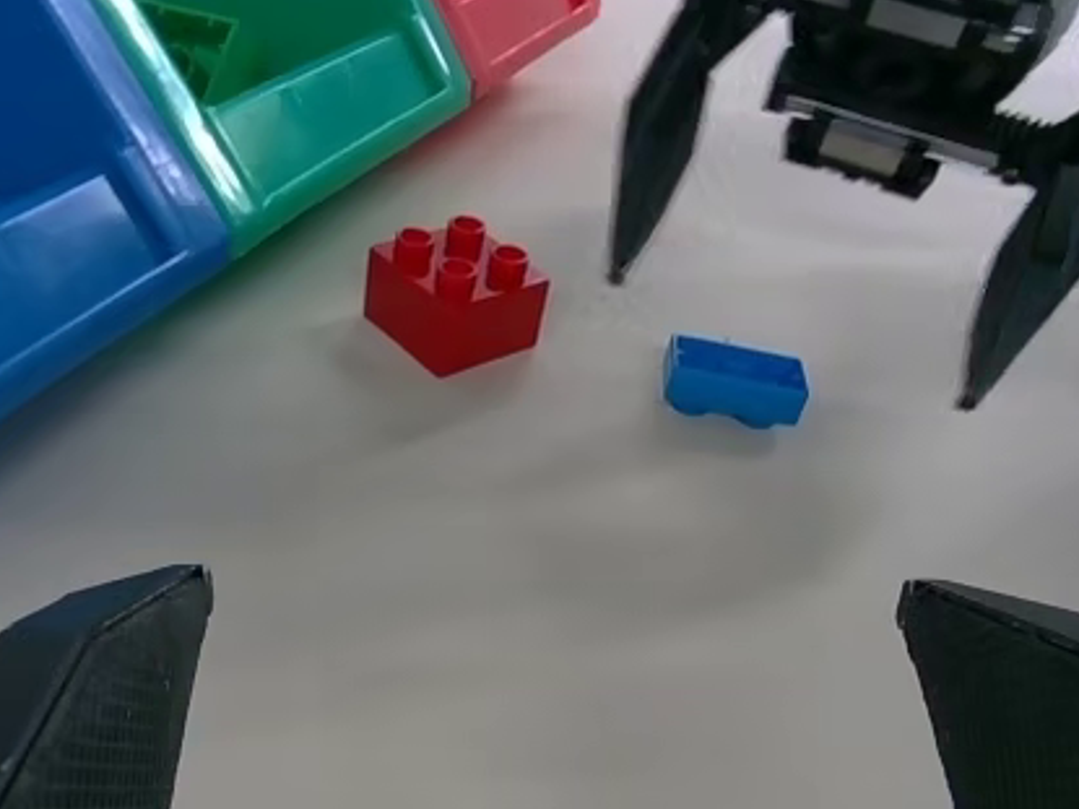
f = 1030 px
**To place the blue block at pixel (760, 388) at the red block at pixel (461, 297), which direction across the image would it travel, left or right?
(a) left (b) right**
a

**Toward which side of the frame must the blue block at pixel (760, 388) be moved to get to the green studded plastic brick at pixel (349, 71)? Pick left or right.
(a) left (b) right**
a

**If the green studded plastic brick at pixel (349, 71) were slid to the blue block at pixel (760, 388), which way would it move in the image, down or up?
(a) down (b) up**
a

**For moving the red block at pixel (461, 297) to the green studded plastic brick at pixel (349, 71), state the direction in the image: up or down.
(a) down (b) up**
b

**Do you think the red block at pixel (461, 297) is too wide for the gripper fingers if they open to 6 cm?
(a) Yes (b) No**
b

